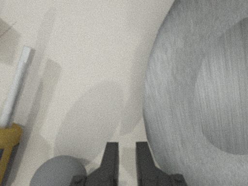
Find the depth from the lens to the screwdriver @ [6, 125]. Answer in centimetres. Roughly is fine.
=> The screwdriver @ [6, 125] sits about 10 centimetres away.
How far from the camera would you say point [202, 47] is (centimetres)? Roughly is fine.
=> Estimated at 12 centimetres.
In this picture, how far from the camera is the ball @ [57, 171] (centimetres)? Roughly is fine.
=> I'd say 10 centimetres.
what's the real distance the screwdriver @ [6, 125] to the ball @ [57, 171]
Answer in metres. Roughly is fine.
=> Around 0.05 metres, point to point.
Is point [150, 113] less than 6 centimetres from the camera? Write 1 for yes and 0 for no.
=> 0
